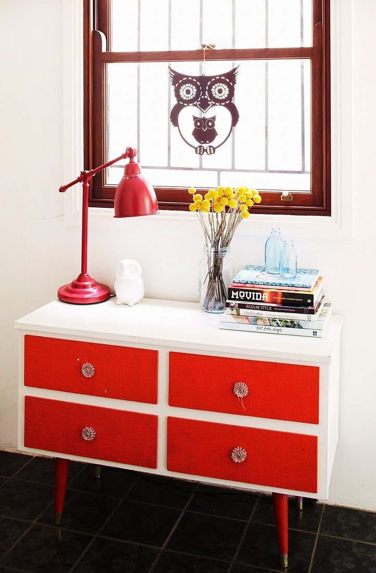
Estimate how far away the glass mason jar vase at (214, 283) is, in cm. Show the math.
Edge pixels: (217, 248), (214, 313)
True size: about 24.3 cm
Size in pixels = sqrt((217 - 214)^2 + (313 - 248)^2) = 65 px
Focal length: about 610 px
Distance from the camera = focal length * true size / size in pixels = 610 * 24.3 / 65 = 228.0 cm
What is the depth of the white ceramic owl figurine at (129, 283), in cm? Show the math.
Edge pixels: (129, 259), (129, 306)
True size: about 18.4 cm
Size in pixels = 306 - 259 = 47 px
Distance from the camera = focal length * true size / size in pixels = 610 * 18.4 / 47 = 238.8 cm
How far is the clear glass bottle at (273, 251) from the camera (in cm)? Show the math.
Edge pixels: (276, 228), (269, 273)
True size: about 16.7 cm
Size in pixels = sqrt((276 - 269)^2 + (273 - 228)^2) = 46 px
Distance from the camera = focal length * true size / size in pixels = 610 * 16.7 / 46 = 221.5 cm
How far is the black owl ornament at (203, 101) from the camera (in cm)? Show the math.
Edge pixels: (202, 74), (202, 155)
True size: about 32.0 cm
Size in pixels = 155 - 74 = 81 px
Distance from the camera = focal length * true size / size in pixels = 610 * 32.0 / 81 = 241.0 cm
